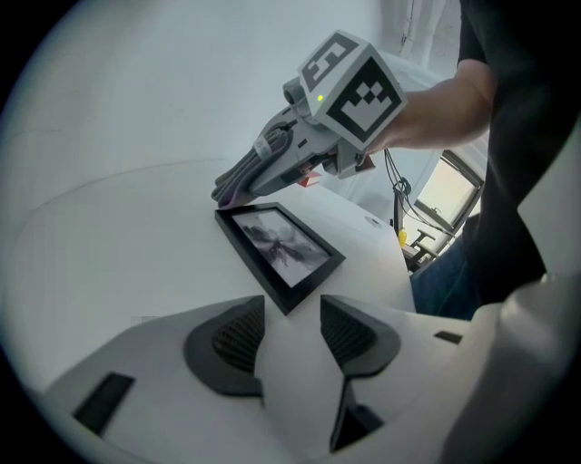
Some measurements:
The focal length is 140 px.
**Question:** is the cloth at (247, 178) further away than 93 millimeters from cam
(Y/N)
**Answer:** Y.

**Question:** Find the distance between point (184, 188) and the camera. Report lengths in millimetres. Number only.
**Answer:** 210

**Question:** Let me know the depth of point (331, 302). Report lengths in millimetres. Number only.
**Answer:** 97

**Question:** How far back from the lens is point (283, 274) (millimetres)? Number only.
**Answer:** 137

**Question:** Estimate the distance from the camera to point (199, 144). Report lengths in millimetres. Number only.
**Answer:** 308

**Question:** From where the camera is, is point (334, 224) the more distant one compared to point (245, 107)? (Y/N)
**Answer:** N.

**Question:** Find out if point (260, 272) is farther than 68 millimeters from the camera
(Y/N)
**Answer:** Y.

